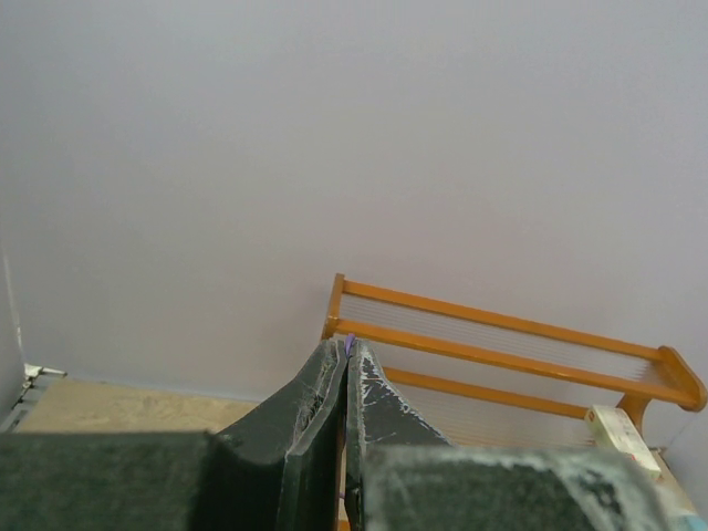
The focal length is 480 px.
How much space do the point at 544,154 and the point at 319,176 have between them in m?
0.289

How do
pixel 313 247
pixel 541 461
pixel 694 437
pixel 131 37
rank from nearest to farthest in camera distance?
pixel 541 461 → pixel 131 37 → pixel 313 247 → pixel 694 437

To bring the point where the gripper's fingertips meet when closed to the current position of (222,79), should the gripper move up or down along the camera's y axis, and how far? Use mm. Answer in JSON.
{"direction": "up", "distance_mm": 239}

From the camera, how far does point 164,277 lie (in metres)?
0.688

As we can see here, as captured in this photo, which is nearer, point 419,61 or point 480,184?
point 419,61

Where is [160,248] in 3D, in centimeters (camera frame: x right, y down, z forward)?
(-26.5, -2.3, 66.4)

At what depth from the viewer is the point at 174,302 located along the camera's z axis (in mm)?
711

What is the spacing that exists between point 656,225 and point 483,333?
291 mm

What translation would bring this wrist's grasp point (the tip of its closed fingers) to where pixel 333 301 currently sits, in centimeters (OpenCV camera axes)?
(-2.2, 1.7, 42.8)

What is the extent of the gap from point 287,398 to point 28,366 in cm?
85.6

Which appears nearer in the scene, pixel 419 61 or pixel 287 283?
pixel 419 61

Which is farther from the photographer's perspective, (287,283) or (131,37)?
(287,283)

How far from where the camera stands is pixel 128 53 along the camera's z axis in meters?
0.536

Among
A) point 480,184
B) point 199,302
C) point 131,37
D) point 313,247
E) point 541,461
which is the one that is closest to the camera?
point 541,461

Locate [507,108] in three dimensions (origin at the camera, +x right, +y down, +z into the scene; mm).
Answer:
(185, -188, 566)

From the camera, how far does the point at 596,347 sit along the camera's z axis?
648mm

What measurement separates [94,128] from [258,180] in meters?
0.200

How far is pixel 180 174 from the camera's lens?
608 mm

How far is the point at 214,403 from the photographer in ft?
2.589

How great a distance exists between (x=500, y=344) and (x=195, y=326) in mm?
454

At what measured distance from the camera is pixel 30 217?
2.101 feet

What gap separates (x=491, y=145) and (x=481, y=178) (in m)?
0.044

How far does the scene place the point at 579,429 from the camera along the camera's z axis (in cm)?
73.9

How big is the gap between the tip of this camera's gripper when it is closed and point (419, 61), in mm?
475

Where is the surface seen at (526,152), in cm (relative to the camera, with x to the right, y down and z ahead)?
(21.9, -14.4, 59.5)

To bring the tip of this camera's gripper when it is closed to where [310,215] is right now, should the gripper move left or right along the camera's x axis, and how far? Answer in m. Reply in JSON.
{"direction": "left", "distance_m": 0.056}

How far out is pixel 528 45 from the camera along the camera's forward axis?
530mm
